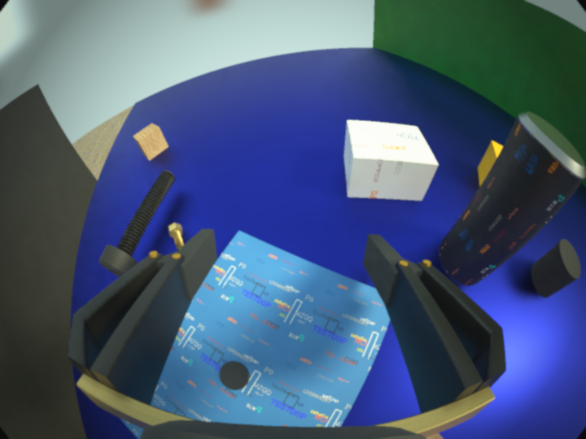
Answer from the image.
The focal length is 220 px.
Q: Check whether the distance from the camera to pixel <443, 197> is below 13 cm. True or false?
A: False.
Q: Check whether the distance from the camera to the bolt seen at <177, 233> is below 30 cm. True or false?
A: True.
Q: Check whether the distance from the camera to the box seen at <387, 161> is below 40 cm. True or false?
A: True.
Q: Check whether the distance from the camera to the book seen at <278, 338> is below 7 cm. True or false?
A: False.
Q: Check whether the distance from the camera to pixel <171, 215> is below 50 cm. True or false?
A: True.
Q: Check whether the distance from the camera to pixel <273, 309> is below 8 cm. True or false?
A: False.
